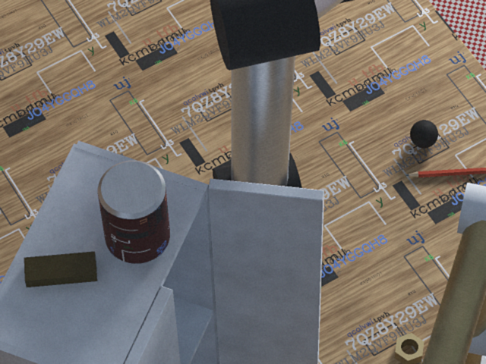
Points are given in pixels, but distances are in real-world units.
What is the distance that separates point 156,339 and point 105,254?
113mm

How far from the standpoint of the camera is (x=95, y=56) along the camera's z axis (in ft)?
10.273

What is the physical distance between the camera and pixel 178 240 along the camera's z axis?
2.268 metres

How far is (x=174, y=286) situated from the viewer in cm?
254.0

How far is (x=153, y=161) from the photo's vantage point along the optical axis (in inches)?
119.30

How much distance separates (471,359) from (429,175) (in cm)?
37.2

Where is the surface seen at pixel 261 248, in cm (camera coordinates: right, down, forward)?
(2.2, 8.0, 240.7)

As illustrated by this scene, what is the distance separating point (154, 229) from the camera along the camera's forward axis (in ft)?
7.210

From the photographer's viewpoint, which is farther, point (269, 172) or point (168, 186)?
point (269, 172)

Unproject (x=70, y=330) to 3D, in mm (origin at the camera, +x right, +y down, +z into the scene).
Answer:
(-190, 164, 2212)

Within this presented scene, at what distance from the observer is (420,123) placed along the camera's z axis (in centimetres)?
300.8

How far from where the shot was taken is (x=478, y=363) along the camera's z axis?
2.758 meters

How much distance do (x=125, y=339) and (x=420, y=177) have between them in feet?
2.975

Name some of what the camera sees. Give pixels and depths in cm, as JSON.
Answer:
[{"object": "can", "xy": [134, 211], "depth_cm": 216.1}, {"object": "block", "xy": [60, 269], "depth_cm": 223.3}]

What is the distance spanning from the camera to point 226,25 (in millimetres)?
2322

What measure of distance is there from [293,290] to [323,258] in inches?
17.93

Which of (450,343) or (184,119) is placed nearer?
(450,343)

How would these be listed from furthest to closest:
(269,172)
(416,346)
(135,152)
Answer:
(135,152) > (416,346) > (269,172)
